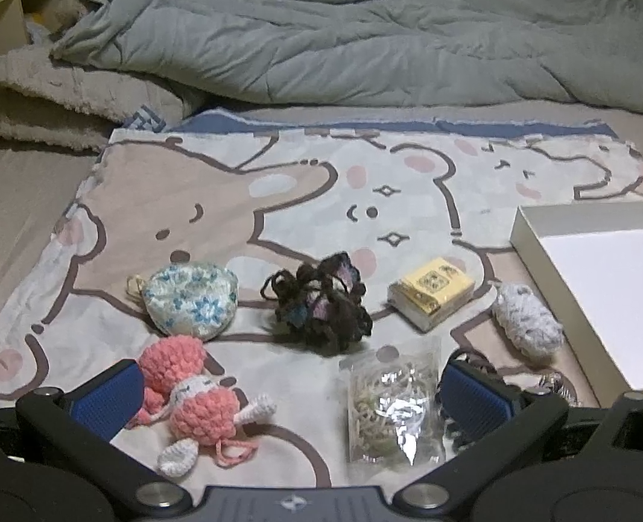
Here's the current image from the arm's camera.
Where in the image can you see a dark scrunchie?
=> (321, 305)
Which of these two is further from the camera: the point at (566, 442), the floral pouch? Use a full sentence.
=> Between the point at (566, 442) and the floral pouch, the more distant from the lens is the floral pouch.
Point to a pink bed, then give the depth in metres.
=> I can't see the pink bed here.
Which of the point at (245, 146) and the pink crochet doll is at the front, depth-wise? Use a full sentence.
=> Of the point at (245, 146) and the pink crochet doll, the lower depth value goes to the pink crochet doll.
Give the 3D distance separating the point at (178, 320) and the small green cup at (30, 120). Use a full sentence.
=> I don't see any small green cup in this image.
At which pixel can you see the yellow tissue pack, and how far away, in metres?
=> (432, 293), 0.420 m
